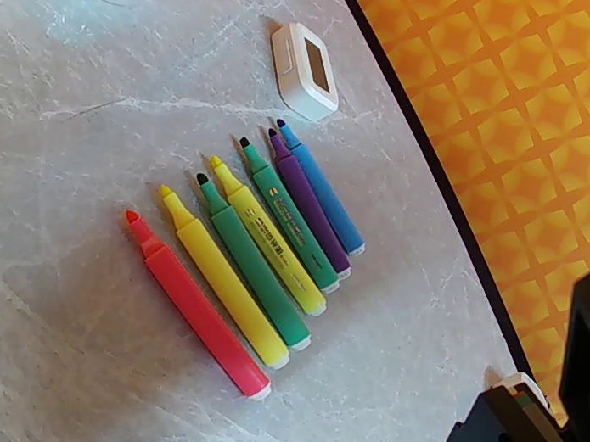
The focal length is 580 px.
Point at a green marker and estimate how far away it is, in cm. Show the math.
Position in the image: (244, 253)
Endpoints: (197, 174), (304, 348)
Apparent size = sqrt((304 - 197)^2 + (348 - 174)^2) = 204 px
Actual size: about 12.3 cm
Distance = focal length * actual size / apparent size = 580 * 12.3 / 204 = 35.0 cm
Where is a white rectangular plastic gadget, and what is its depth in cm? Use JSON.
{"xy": [301, 59], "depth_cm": 47.7}
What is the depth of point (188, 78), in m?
0.377
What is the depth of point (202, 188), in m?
0.337
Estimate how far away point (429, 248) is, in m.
0.602
